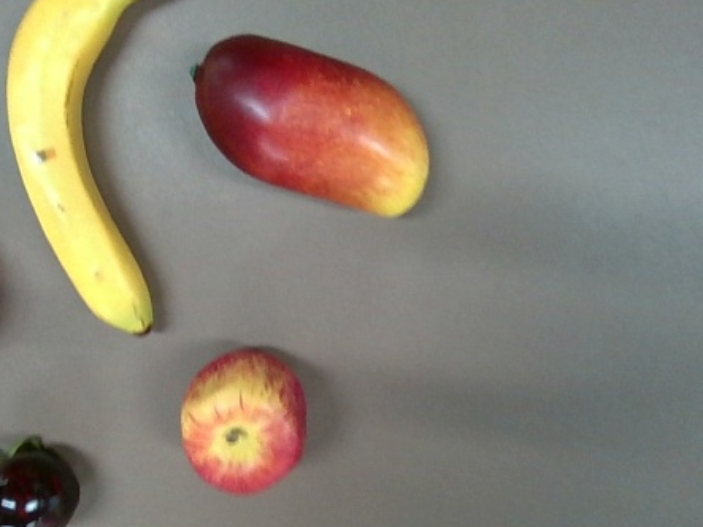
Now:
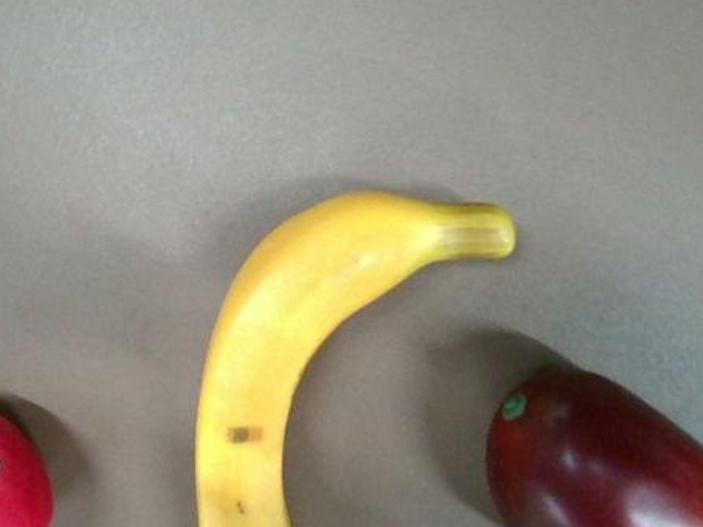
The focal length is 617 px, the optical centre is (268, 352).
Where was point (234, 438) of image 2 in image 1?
[40, 162]
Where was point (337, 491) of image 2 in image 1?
[148, 204]
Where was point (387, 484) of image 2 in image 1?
[177, 185]
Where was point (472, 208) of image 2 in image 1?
out of view
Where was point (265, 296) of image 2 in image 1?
[23, 59]
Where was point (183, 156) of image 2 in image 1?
out of view
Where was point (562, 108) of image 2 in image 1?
out of view
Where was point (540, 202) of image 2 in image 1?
out of view
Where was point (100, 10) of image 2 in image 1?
out of view
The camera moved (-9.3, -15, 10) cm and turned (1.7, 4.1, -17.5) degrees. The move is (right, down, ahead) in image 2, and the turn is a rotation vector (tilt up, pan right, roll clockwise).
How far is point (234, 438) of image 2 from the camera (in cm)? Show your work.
Match in image 1: (40, 162)
Lens distortion: small
Corrected for the turn = (40, 162) rotated by (-1.7, -4.1, 17.5) degrees = (59, 110)
Parallax in y = 110 − 438 = -328 px
Pixels from centre = 110 − 352 = -242 px
Depth = (focal length × move down − pixels from centre × move ahead) / parallax = (617 × (-15) − (-242) × 10) / (-328) = (-9255 − (-2420)) / (-328) = -6835 / (-328) = 20.8 cm
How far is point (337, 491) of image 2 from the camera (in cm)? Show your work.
Match in image 1: (148, 204)
Lens distortion: small
Corrected for the turn = (148, 204) rotated by (-1.7, -4.1, 17.5) degrees = (151, 185)
Parallax in y = 185 − 491 = -306 px
Pixels from centre = 185 − 352 = -167 px
Depth = (focal length × move down − pixels from centre × move ahead) / parallax = (617 × (-15) − (-167) × 10) / (-306) = (-9255 − (-1670)) / (-306) = -7585 / (-306) = 24.8 cm
